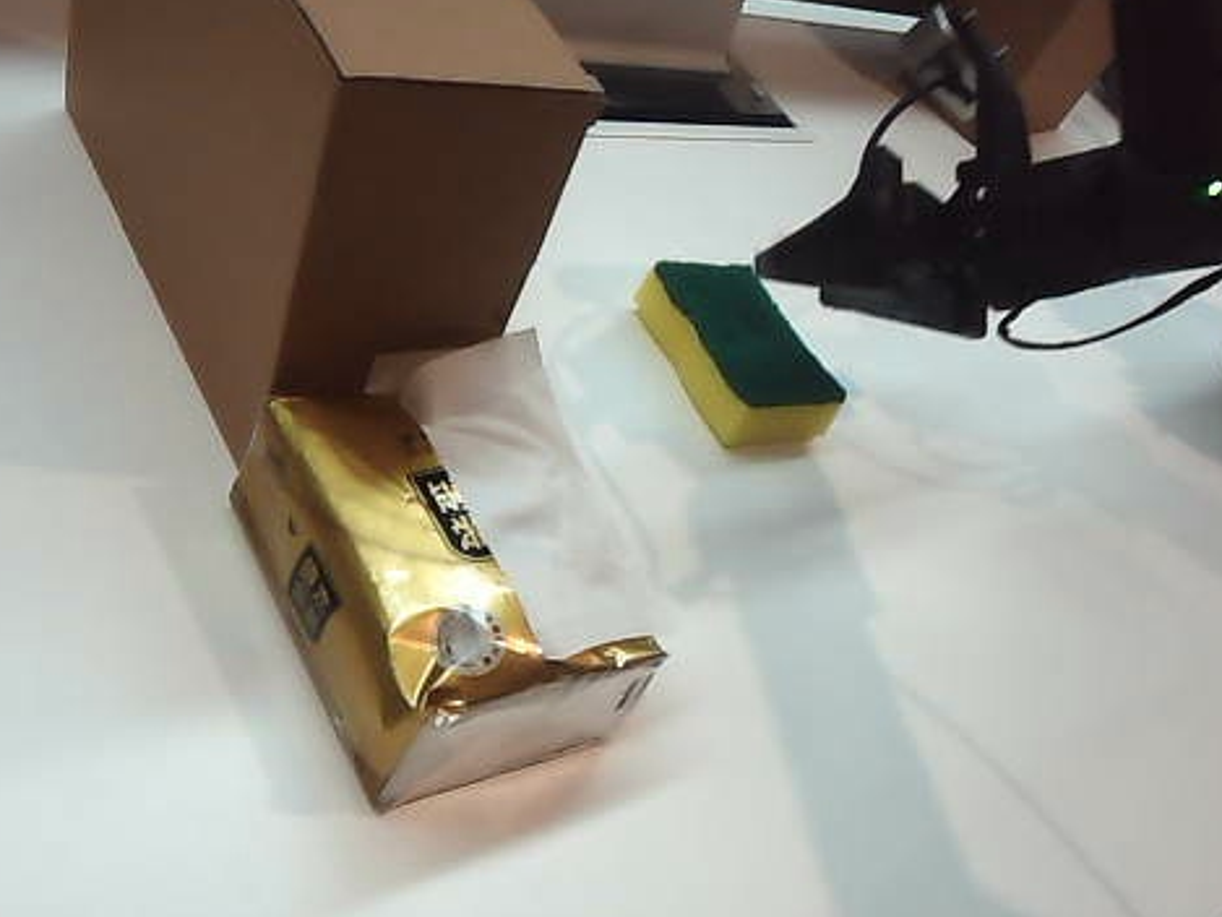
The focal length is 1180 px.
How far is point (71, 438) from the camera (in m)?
0.43
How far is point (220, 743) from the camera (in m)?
0.38
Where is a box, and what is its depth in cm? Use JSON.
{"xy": [329, 147], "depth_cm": 34.1}
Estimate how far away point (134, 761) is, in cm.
36.6
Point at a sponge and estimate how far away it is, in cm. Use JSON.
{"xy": [754, 381], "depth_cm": 57.9}
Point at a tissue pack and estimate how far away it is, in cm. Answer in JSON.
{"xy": [433, 676], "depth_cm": 36.0}
